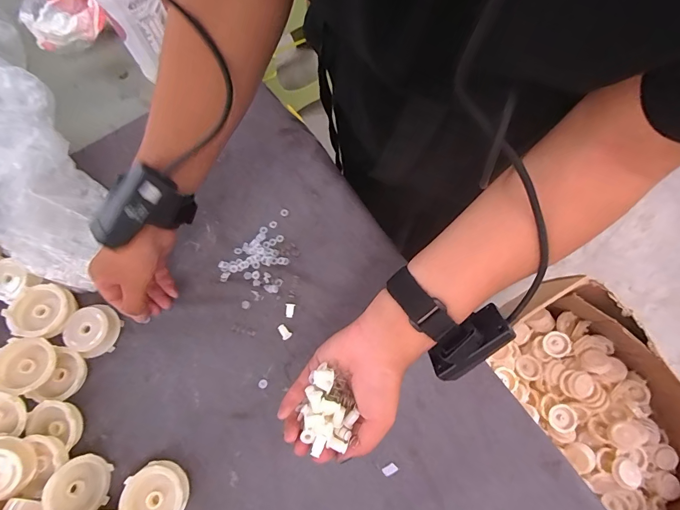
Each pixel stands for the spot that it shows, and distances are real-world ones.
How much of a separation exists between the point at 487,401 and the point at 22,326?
514mm

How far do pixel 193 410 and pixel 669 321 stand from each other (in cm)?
129.6

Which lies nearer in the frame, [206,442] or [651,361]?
[206,442]

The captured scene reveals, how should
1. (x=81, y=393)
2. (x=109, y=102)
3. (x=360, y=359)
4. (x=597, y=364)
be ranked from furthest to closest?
1. (x=597, y=364)
2. (x=109, y=102)
3. (x=81, y=393)
4. (x=360, y=359)

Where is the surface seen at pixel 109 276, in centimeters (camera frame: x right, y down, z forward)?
(-22.9, 2.1, 38.4)

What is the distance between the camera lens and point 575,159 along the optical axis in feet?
0.764

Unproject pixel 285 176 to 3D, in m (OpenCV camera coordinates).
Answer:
(-0.071, -0.103, 0.500)

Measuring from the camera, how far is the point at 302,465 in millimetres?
384

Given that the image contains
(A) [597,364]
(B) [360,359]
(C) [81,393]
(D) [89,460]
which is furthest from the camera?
(A) [597,364]

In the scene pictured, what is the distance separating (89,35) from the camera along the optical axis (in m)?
0.548

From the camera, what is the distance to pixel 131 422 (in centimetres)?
40.1

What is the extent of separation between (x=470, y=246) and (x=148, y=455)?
378mm

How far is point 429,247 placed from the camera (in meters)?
0.298

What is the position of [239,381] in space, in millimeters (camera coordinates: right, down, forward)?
(-110, 138, 412)

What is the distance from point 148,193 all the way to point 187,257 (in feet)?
0.560

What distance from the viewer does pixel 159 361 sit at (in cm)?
42.4

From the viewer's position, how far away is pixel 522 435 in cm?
37.9

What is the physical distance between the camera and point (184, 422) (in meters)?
0.399

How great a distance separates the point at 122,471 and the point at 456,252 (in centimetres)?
39.3

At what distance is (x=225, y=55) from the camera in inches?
11.38

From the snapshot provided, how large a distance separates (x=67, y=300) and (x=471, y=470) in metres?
0.471

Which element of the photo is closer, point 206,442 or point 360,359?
point 360,359
